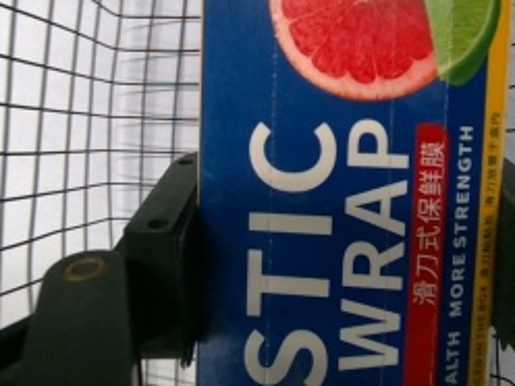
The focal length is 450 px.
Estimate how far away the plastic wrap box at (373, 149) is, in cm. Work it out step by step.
True size: about 4.4 cm
Edges: (202, 145), (499, 152)
Size in the image = sqrt((499 - 202)^2 + (152 - 145)^2) = 297 px
Depth = focal length * true size / size in the image = 450 * 4.4 / 297 = 6.7 cm
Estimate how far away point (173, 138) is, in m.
0.175
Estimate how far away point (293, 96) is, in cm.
6.5
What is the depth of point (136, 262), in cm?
6.5
